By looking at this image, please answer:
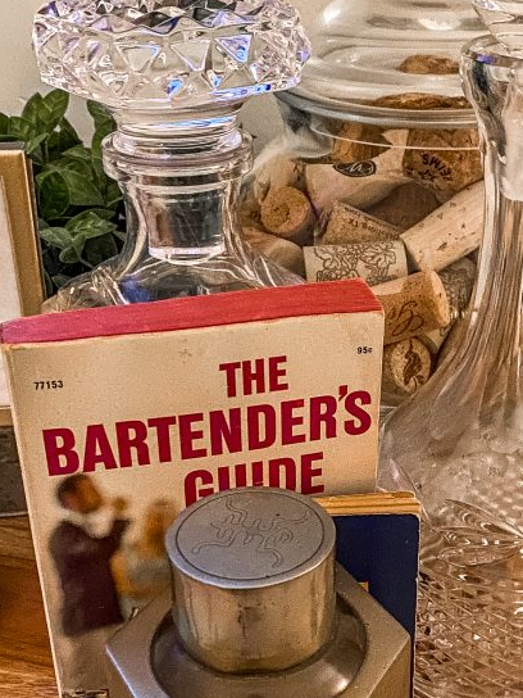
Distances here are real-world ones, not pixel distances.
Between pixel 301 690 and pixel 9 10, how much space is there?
0.49m

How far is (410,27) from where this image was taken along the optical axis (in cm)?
56

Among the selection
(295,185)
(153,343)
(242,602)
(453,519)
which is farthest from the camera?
(295,185)

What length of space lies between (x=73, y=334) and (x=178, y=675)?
11 cm

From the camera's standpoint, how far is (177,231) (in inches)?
17.9

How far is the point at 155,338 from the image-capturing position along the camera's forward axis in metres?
0.36

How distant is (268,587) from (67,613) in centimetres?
12

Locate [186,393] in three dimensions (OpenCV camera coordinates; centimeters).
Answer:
(-3, 2, 38)

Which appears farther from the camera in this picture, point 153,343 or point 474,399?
point 474,399

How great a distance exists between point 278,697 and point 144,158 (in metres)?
0.21

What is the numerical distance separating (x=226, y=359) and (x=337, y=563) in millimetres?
82

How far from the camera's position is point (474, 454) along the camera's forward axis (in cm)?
45

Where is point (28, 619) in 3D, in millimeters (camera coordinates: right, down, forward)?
(-114, 133, 544)

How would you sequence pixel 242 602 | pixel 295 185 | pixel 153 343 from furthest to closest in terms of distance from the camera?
pixel 295 185 > pixel 153 343 > pixel 242 602

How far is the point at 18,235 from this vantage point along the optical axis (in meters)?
0.45

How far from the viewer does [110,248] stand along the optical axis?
60 centimetres

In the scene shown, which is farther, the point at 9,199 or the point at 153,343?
the point at 9,199

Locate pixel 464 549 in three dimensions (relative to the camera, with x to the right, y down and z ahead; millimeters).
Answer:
(80, 80, 427)

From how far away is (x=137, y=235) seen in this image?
0.46 meters

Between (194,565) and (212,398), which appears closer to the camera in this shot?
(194,565)

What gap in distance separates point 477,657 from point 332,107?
0.89 ft

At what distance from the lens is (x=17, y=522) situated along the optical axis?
24.4 inches

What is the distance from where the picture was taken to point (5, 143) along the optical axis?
1.47 feet
